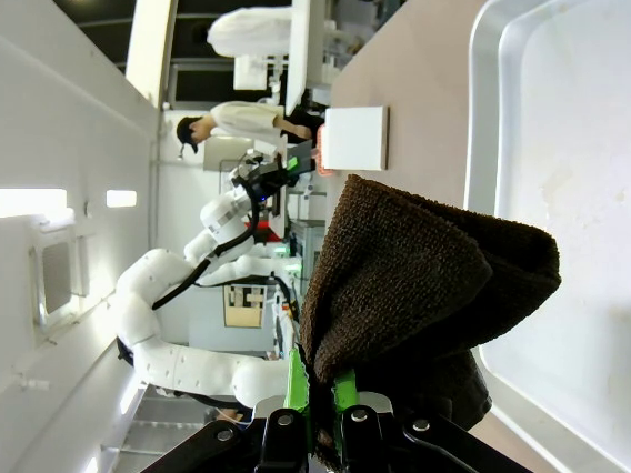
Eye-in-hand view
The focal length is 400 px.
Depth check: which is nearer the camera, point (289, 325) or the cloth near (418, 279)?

cloth near (418, 279)

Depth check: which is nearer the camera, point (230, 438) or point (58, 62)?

point (230, 438)

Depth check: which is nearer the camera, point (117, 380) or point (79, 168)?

point (79, 168)

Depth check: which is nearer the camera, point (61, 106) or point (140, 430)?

point (61, 106)

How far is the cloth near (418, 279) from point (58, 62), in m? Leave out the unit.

3.42

